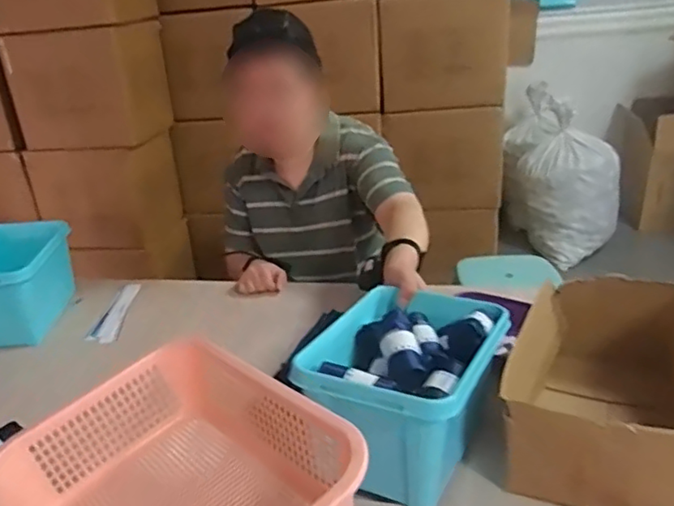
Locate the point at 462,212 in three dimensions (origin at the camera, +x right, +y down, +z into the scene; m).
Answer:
(0.556, -0.174, 2.750)

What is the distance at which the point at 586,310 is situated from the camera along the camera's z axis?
36.62 inches

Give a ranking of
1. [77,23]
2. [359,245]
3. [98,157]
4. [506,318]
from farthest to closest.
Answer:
[98,157] → [77,23] → [359,245] → [506,318]

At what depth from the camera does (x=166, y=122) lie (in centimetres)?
272.7

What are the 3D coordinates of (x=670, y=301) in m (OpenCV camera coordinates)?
(0.469, 0.070, 0.878)

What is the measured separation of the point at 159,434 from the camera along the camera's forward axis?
0.76 meters

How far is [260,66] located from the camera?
1250 millimetres

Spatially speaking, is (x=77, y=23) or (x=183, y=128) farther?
(x=183, y=128)

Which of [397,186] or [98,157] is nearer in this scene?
[397,186]

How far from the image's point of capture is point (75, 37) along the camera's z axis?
7.511 ft

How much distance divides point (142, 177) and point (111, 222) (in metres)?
0.25

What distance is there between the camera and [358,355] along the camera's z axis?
78.6 cm

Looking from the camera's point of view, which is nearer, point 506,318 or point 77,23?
point 506,318

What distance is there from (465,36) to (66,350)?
1.99 meters

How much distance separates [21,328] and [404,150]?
1831mm

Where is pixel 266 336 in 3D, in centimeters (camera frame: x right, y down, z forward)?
(-13.4, 15.8, 112.3)

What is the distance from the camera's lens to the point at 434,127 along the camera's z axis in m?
2.60

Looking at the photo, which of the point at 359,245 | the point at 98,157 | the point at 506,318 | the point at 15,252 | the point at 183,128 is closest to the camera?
the point at 506,318

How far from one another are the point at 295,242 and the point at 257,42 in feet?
1.48

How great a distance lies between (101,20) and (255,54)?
4.272 ft

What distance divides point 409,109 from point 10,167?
67.75 inches

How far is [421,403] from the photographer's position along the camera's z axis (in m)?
0.61

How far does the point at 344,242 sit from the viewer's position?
141.1 centimetres
